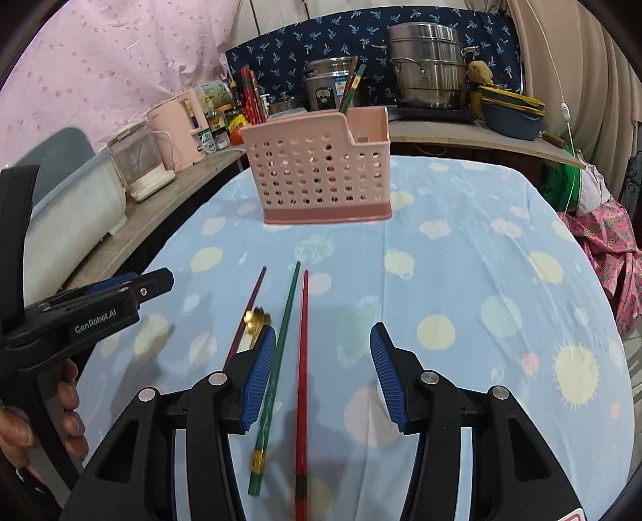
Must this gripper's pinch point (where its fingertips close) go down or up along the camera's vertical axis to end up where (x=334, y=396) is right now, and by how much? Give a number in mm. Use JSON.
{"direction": "down", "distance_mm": 59}

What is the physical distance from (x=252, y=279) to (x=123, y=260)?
0.887 feet

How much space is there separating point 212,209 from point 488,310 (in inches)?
18.07

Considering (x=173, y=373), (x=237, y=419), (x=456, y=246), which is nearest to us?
(x=237, y=419)

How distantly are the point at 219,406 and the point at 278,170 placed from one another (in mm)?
288

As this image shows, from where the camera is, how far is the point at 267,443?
0.15 m

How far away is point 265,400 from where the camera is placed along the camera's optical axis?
172 mm

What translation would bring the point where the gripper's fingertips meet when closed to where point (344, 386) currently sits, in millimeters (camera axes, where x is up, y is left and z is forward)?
(-53, -15, 46)

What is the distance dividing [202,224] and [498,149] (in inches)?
30.34

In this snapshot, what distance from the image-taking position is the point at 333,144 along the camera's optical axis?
263 millimetres

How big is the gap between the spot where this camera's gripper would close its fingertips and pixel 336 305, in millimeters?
104

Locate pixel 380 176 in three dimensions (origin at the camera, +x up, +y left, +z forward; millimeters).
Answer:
(115, -72, 289)

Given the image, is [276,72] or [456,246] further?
[276,72]

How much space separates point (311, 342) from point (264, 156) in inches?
9.06

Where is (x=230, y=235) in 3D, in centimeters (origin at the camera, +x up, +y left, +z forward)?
(5.2, 13.8, 35.5)

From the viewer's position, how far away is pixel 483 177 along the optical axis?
0.38m

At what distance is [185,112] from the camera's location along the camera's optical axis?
1.853 ft

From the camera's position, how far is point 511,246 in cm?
24.1

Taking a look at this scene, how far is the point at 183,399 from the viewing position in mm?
68

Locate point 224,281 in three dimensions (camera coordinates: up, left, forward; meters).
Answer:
(-0.015, 0.119, 0.284)

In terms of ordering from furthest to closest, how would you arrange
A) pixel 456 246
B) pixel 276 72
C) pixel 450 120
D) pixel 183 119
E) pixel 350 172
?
pixel 276 72 > pixel 450 120 > pixel 183 119 > pixel 350 172 > pixel 456 246

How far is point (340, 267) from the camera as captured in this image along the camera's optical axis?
26.7 centimetres

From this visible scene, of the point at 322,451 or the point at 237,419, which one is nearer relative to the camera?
the point at 237,419

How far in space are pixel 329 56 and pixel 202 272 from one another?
113.9 cm

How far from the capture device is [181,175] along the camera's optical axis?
0.59m

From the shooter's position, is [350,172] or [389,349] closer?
[389,349]

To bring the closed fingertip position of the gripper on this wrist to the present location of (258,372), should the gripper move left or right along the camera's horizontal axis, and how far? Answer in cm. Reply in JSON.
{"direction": "left", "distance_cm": 2.6}
